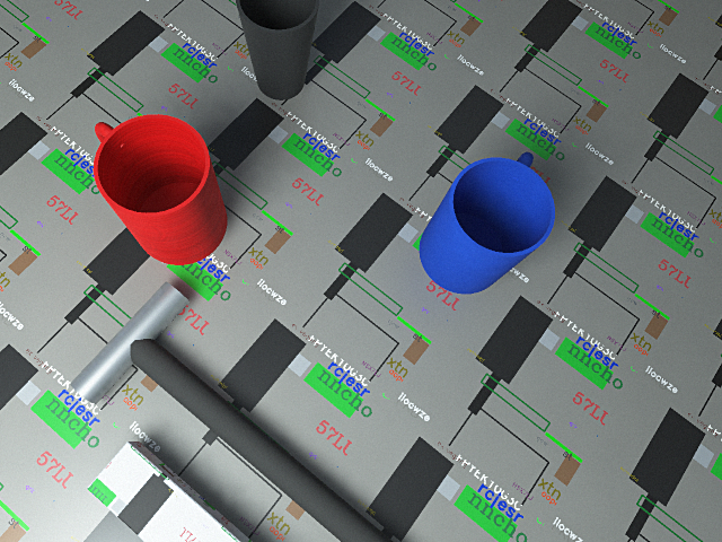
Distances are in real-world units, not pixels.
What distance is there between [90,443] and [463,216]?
380 millimetres

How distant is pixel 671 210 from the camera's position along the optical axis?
0.568m

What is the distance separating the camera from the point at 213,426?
43.9 centimetres

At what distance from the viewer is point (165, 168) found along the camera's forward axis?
486 millimetres

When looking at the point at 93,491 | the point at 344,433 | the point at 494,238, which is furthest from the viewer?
the point at 494,238

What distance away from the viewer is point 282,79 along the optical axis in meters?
0.520

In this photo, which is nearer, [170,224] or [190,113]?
[170,224]

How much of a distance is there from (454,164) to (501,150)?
0.169ft

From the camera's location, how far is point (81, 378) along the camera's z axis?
434mm

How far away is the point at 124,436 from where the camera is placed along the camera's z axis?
0.449m

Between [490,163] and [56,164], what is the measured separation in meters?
0.390

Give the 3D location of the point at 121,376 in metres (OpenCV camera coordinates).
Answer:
(-0.196, 0.086, 0.451)

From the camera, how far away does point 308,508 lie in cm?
43.0

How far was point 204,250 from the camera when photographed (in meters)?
0.485

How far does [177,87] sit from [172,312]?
23.4 centimetres

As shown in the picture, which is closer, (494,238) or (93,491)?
(93,491)

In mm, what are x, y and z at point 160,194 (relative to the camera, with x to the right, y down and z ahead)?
(-185, -70, 509)
